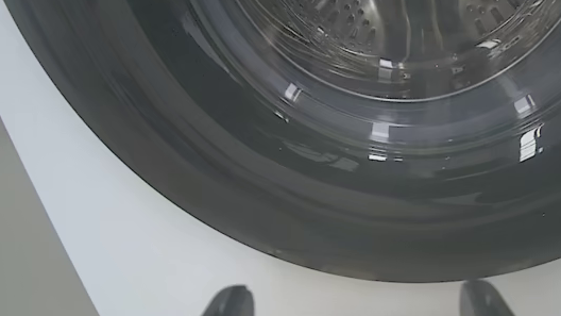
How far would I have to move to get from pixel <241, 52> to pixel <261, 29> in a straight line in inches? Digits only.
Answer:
0.9
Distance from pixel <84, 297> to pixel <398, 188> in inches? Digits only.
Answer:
20.6
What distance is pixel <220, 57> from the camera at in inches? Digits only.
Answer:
14.5
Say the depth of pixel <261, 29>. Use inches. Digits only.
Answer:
14.8
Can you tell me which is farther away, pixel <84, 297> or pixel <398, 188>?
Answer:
pixel <84, 297>
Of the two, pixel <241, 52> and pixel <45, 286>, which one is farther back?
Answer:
pixel <45, 286>
